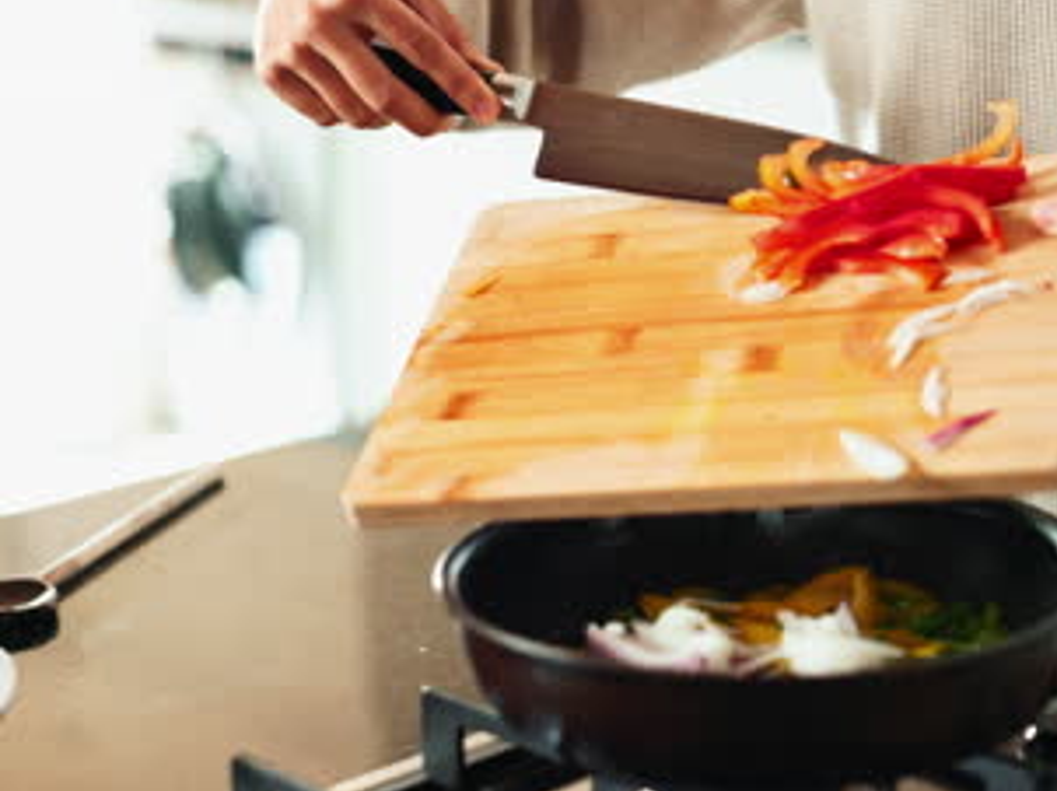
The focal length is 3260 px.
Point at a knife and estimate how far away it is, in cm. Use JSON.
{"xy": [628, 138], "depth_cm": 157.2}
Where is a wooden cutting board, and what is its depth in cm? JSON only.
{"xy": [715, 372], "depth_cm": 135.2}
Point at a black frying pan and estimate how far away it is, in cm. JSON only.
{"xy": [876, 705], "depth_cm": 118.9}
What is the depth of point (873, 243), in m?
1.436
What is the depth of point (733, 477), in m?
1.259
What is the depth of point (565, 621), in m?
1.371
